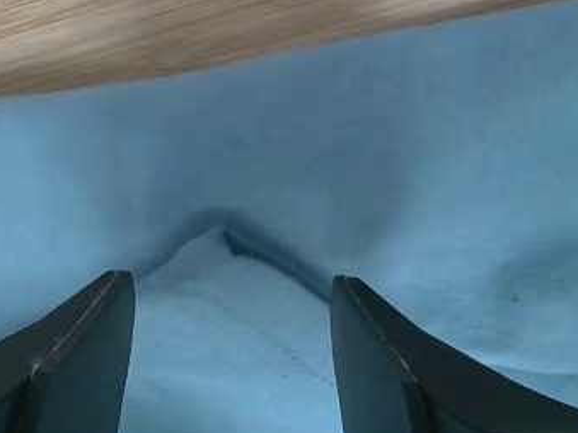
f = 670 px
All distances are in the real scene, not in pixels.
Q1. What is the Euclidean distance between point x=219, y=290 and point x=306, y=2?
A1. 7.0 cm

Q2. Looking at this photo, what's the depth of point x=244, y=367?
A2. 17.2 cm

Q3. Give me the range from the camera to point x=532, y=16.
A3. 13.1 cm

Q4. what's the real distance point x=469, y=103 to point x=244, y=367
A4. 8.6 cm

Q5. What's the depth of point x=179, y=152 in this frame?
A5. 15.1 cm

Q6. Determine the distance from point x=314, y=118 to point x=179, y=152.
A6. 3.2 cm

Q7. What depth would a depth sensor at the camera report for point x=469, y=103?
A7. 13.5 cm

